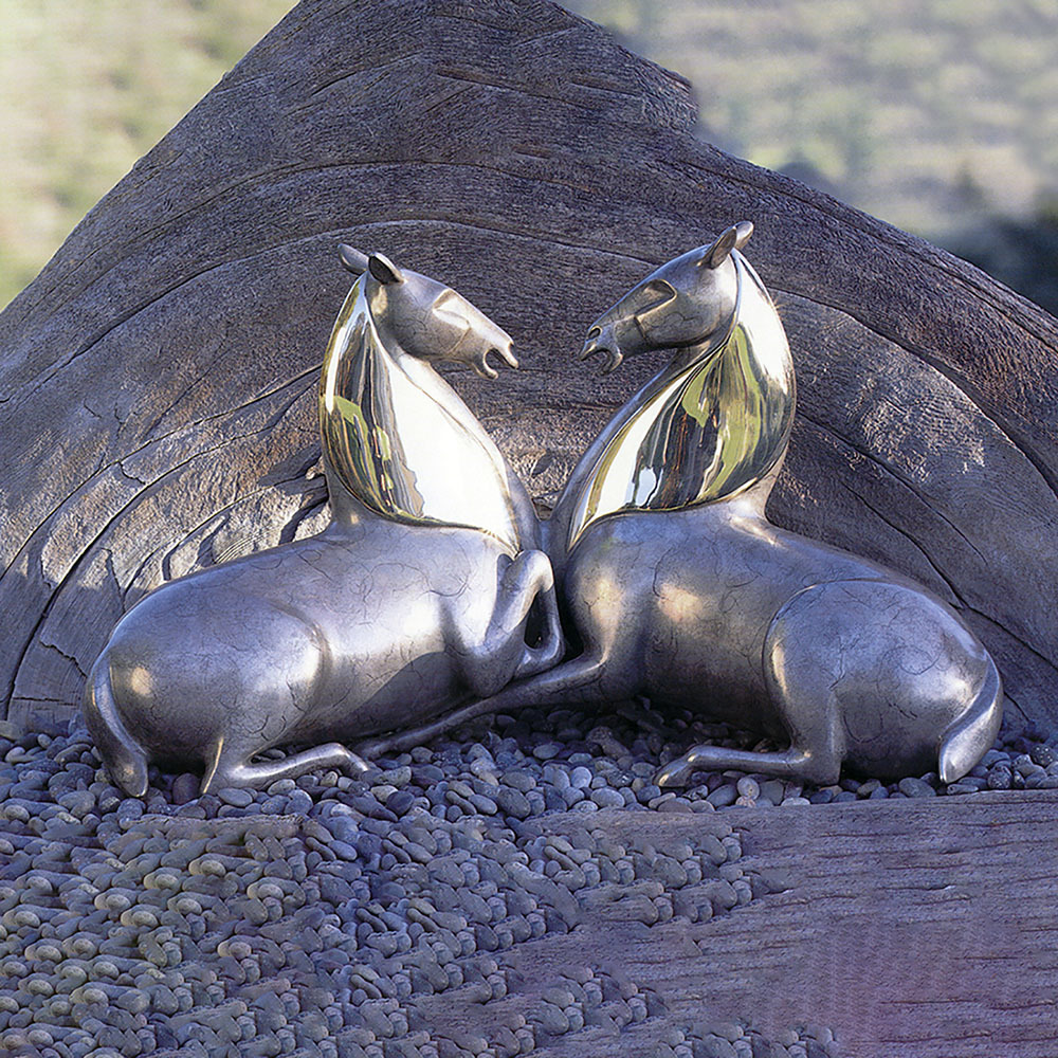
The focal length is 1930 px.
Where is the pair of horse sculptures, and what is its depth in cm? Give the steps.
Pixel: (504, 578)
Opposite edges: (116, 628), (942, 603)
Span in pixels = sqrt((942 - 116)^2 + (628 - 603)^2) = 826 px
True span: about 38.8 cm
Depth = focal length * true span / span in pixels = 1930 * 38.8 / 826 = 90.7 cm
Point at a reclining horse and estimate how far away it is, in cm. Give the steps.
Pixel: (741, 570)
Opposite edges: (601, 316), (872, 773)
Span in pixels = sqrt((872 - 601)^2 + (773 - 316)^2) = 531 px
True span: about 25.1 cm
Depth = focal length * true span / span in pixels = 1930 * 25.1 / 531 = 91.2 cm
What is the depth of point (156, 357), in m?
1.084
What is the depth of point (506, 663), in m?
0.910
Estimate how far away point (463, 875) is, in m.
0.795
